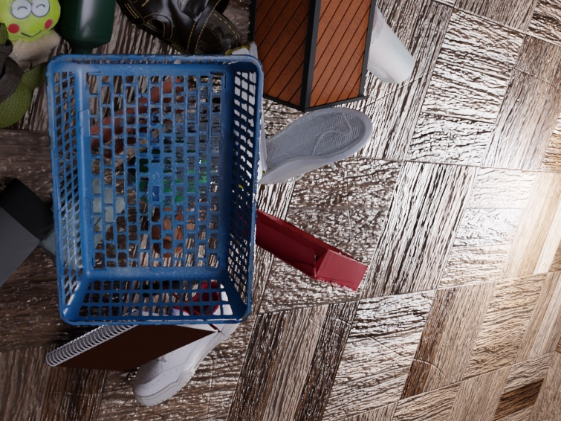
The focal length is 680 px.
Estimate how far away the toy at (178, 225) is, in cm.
108.7
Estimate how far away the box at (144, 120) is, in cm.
97.8
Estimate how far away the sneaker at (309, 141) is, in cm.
112.0
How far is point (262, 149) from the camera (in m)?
1.016
